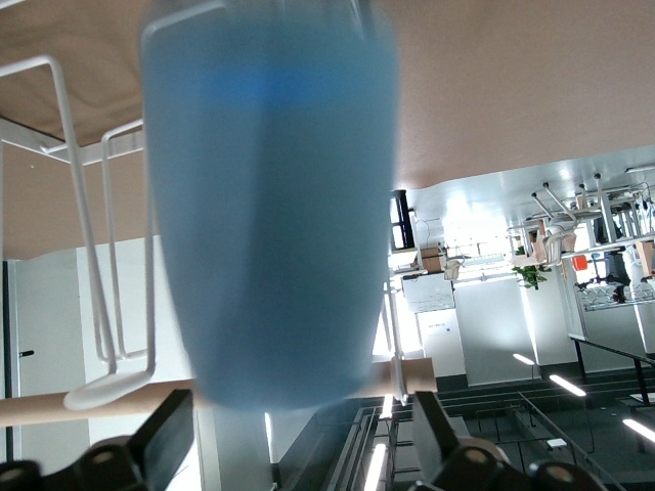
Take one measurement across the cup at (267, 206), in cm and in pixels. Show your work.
Real size ≈ 8.6 cm
Opposite edges: (156, 206), (389, 206)
Size in pixels = 389 − 156 = 233 px
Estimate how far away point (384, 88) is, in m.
0.154
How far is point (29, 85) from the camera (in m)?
0.208
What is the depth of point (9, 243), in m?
0.528
